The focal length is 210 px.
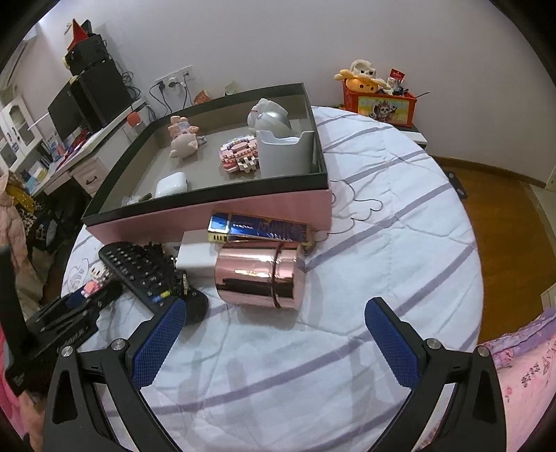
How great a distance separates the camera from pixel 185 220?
0.575 feet

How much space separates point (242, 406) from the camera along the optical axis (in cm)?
11.1

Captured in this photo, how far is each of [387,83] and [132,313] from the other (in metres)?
1.266

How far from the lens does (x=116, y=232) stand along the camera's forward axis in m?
0.196

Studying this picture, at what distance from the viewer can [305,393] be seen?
111 millimetres

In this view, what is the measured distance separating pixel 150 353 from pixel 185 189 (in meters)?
0.198

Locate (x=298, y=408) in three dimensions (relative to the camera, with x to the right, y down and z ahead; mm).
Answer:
(15, 109, 105)

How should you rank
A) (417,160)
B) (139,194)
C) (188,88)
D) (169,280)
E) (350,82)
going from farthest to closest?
(188,88)
(350,82)
(139,194)
(417,160)
(169,280)

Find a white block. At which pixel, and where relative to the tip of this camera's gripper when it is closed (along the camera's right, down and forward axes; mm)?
(195, 254), offset (-67, -23, 41)

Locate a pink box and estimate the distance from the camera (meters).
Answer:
[179, 219], 0.174 meters

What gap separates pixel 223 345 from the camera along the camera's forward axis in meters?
0.140

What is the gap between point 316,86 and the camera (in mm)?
904

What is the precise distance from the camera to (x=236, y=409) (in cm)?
11.0

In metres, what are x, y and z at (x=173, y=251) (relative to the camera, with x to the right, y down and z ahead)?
(-0.101, 0.014, 0.198)

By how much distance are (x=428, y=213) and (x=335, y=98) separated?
3.552 ft

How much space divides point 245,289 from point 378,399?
11.7cm

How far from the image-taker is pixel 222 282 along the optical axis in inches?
5.22

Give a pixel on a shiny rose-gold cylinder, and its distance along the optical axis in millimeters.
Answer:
(259, 276), 125 millimeters

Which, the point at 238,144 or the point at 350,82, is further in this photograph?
the point at 350,82

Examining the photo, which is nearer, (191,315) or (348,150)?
(191,315)
